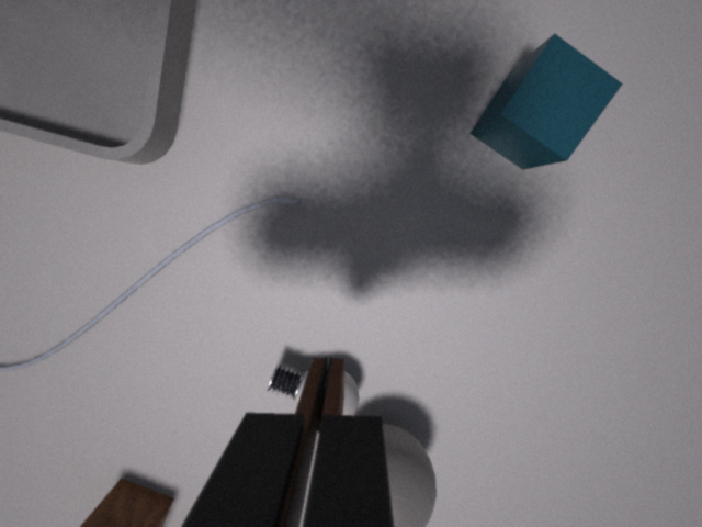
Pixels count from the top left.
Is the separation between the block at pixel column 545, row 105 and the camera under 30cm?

Yes.

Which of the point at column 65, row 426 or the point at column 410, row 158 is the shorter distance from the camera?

Of the point at column 65, row 426 and the point at column 410, row 158, the lower depth value goes to the point at column 410, row 158.

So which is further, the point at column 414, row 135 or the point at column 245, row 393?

Depth comparison of the point at column 414, row 135 and the point at column 245, row 393: the farther is the point at column 245, row 393.

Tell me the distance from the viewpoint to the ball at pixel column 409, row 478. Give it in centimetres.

The depth of the ball at pixel column 409, row 478 is 15.5cm.

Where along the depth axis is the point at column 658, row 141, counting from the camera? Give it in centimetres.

The point at column 658, row 141 appears at a camera distance of 16.6cm.

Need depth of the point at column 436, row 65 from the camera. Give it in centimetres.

From where the picture was taken, the point at column 436, row 65 is about 16.0cm away.

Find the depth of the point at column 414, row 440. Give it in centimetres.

Along the camera's viewing axis, the point at column 414, row 440 is 17.5cm out.

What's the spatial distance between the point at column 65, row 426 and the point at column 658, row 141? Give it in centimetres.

The distance of the point at column 65, row 426 from the point at column 658, row 141 is about 40.2cm.

